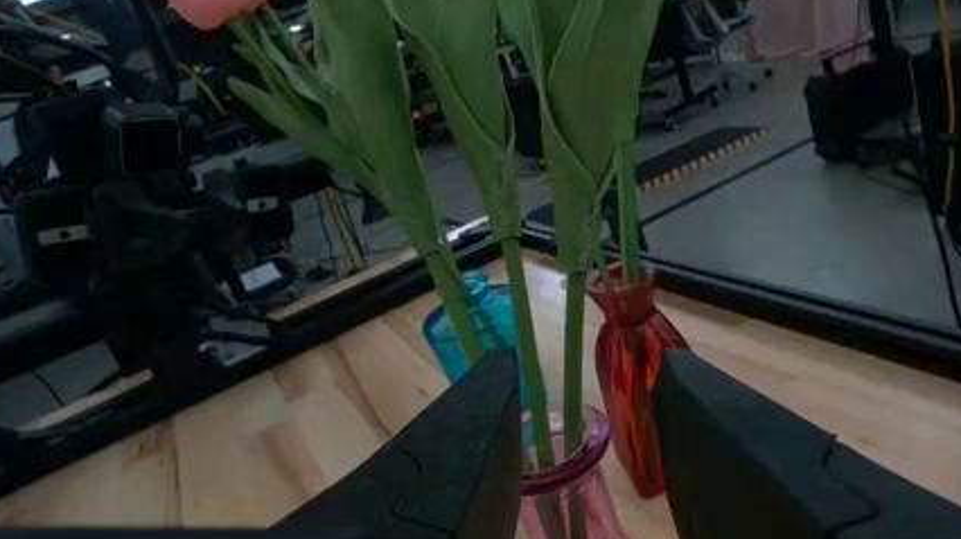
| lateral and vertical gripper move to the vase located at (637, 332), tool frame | 0.043 metres right, then 0.106 metres down |
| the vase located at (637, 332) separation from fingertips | 0.251 metres |
